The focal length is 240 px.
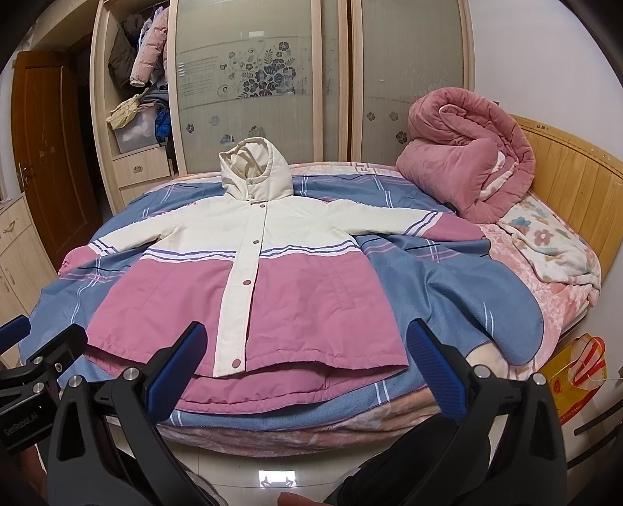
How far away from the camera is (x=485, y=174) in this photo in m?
0.685

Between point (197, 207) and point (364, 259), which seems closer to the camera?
point (364, 259)

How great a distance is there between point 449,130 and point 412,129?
28.6 centimetres

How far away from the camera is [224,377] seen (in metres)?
0.286

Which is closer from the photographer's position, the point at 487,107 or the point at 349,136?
the point at 487,107

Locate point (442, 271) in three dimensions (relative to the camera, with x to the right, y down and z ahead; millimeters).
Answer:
(265, 34, 420)

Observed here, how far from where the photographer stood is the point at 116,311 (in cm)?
31.9

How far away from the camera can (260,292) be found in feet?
1.318

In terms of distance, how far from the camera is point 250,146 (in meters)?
0.781

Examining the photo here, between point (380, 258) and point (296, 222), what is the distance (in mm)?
247

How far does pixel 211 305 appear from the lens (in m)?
0.376

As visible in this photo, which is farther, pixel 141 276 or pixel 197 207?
pixel 197 207

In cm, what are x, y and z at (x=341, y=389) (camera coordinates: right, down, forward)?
(4.7, 19.2, 29.8)

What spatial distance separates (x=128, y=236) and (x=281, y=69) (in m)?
1.056

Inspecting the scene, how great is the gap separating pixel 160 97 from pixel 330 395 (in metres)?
1.551

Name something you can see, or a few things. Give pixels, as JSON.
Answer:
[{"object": "wooden headboard", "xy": [576, 183]}, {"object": "yellow bag", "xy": [580, 374]}]

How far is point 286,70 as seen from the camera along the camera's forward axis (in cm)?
96.0

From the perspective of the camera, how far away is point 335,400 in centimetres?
29.1
